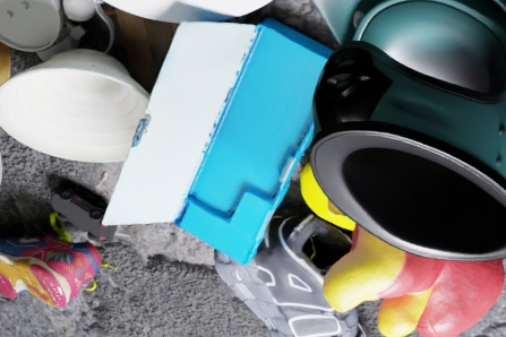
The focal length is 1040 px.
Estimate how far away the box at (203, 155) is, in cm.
99.3
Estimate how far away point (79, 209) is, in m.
1.206
